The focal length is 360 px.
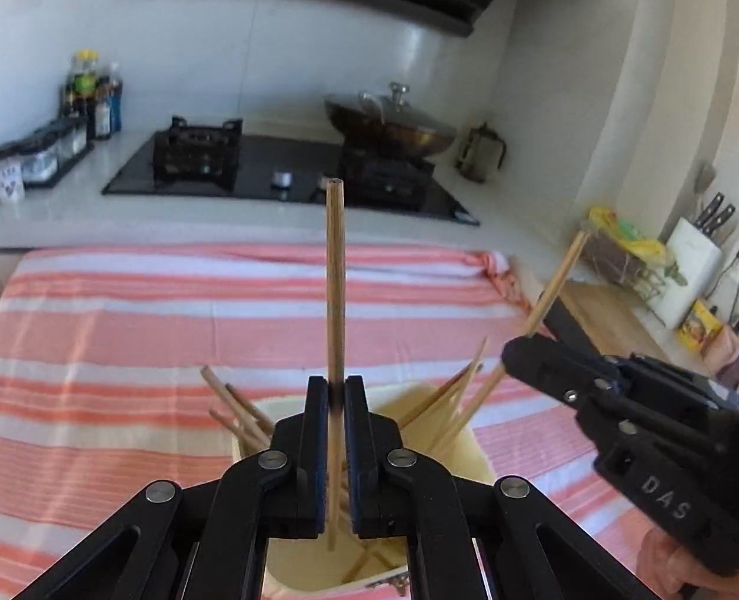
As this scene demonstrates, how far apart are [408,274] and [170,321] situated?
15.06 inches

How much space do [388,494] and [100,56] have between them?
1.156 meters

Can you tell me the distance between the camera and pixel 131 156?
0.615 m

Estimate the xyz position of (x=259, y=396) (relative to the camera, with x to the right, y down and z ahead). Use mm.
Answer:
(-112, 101, 356)

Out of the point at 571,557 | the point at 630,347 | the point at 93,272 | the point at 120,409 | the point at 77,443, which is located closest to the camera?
the point at 571,557

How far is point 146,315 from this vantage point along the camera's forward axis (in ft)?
1.276

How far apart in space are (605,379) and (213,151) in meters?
0.766

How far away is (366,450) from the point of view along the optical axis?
0.268 feet

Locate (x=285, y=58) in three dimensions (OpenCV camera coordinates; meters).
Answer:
(-0.217, -0.669, 0.825)

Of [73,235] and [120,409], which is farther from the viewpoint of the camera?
[73,235]

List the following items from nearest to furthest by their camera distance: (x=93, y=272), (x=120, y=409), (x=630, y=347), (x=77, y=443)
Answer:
(x=77, y=443), (x=120, y=409), (x=93, y=272), (x=630, y=347)

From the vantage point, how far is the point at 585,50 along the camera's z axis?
65.5cm

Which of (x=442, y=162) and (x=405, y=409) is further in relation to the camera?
(x=442, y=162)

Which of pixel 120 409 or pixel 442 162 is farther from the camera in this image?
pixel 442 162

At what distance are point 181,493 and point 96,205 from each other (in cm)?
59.5

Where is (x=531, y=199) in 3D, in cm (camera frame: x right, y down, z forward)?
(45.9, -27.8, 92.5)

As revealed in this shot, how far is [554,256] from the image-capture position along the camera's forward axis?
77.2 centimetres

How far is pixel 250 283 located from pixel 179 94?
724 millimetres

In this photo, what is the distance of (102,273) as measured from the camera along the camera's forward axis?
0.408 meters

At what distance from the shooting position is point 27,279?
1.161 ft

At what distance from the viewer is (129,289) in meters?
0.410

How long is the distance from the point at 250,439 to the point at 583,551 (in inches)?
7.52

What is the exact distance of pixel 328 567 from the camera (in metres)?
0.239
